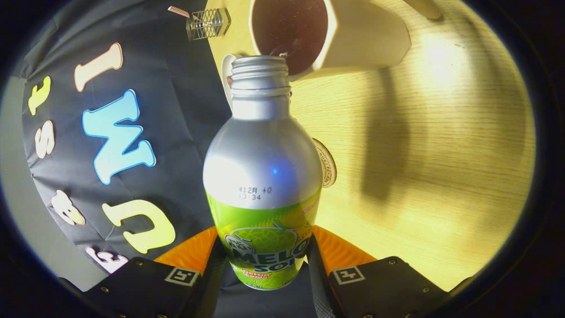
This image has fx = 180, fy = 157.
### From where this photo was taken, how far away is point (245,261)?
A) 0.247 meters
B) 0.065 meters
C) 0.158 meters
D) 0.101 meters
D

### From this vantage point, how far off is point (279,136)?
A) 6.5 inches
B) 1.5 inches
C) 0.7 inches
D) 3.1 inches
D

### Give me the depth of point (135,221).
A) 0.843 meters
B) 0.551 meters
B

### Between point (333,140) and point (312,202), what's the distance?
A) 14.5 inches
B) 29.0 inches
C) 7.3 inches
C

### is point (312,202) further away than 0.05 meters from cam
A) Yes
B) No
A

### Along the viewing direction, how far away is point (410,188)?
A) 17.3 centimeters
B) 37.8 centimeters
A

